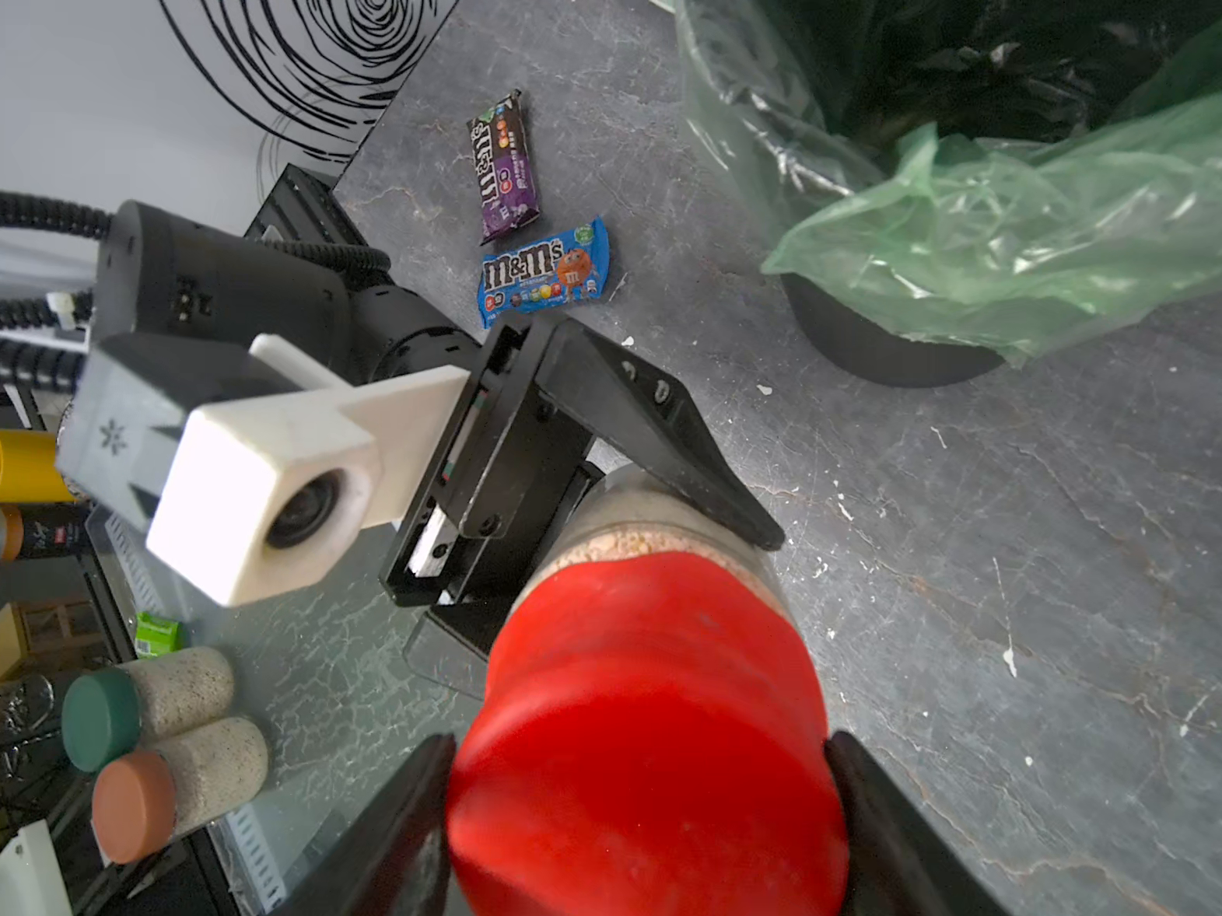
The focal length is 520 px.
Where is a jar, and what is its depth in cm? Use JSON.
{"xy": [131, 704], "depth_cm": 48.2}
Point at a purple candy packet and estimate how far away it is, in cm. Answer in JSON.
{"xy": [499, 138], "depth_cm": 45.6}
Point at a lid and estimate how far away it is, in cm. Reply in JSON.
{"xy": [136, 788], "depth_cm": 45.0}
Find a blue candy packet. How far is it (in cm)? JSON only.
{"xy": [551, 274], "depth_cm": 43.5}
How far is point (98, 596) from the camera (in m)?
0.69
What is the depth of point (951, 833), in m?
0.33
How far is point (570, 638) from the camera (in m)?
0.08
